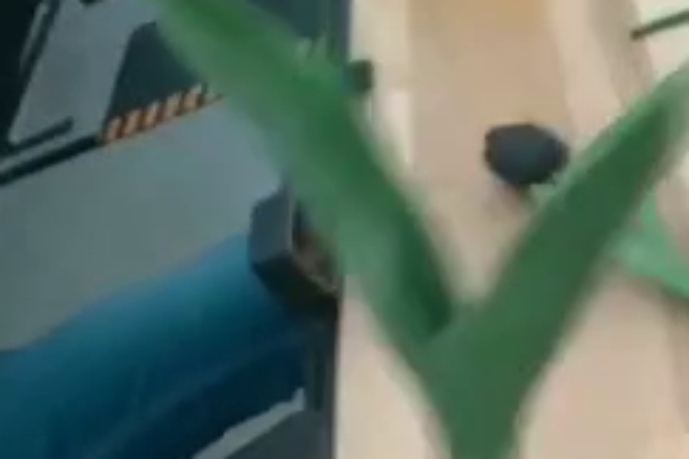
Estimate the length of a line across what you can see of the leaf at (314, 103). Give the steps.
Real size ≈ 1.2 cm
Edges: (266, 141), (344, 81)
Apparent size = √((344 − 266)² + (141 − 81)²) = 98 px
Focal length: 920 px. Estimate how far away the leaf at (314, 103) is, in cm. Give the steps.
Distance from the camera = focal length × real size / apparent size = 920 × 1.2 / 98 = 11.3 cm
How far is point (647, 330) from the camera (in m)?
0.398
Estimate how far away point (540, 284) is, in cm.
10.8
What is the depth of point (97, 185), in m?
2.303
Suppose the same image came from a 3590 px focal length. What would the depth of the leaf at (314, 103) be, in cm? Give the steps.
Distance from the camera = focal length × real size / apparent size = 3590 × 1.2 / 98 = 44.0 cm
